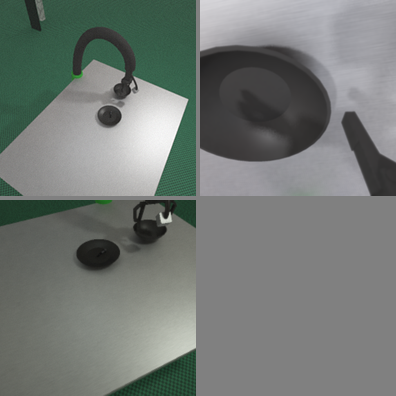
What's the range from the camera to pixel 335,21 in millimetres? Tell me briefly.
Answer: Approximately 110 millimeters.
Give the depth of the bowl near 247,102 relative to the camera. (in millimetres) Tell me briefly.
Answer: Maybe 144 millimeters.
Does pixel 358,172 fall at a range of less than 500 millimeters from the camera? Yes or no?
Answer: yes
